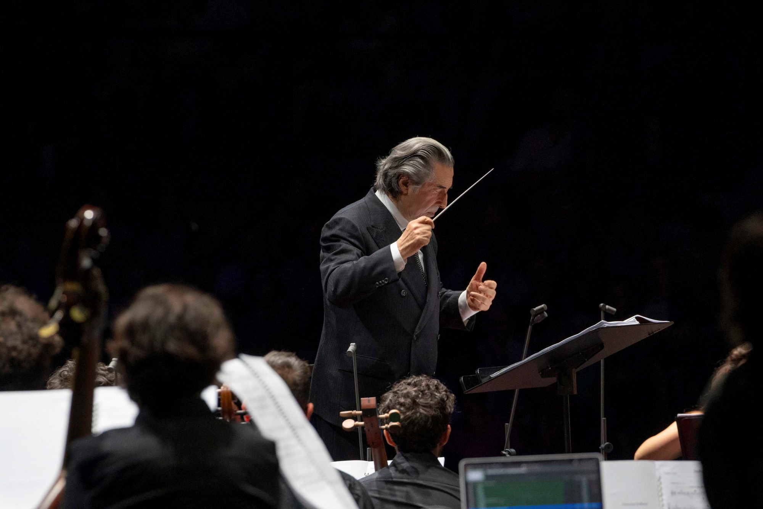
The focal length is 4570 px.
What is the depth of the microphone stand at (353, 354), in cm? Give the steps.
Endpoints: (352, 342), (360, 459)
Actual size ≈ 35.0 cm
Apparent size = √((360 − 352)² + (459 − 342)²) = 117 px
Depth = focal length × actual size ÷ apparent size = 4570 × 35.0 ÷ 117 = 1367.1 cm
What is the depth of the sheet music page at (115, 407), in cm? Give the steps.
Endpoints: (100, 386), (100, 433)
Actual size ≈ 12.7 cm
Apparent size = 433 − 386 = 47 px
Depth = focal length × actual size ÷ apparent size = 4570 × 12.7 ÷ 47 = 1234.9 cm
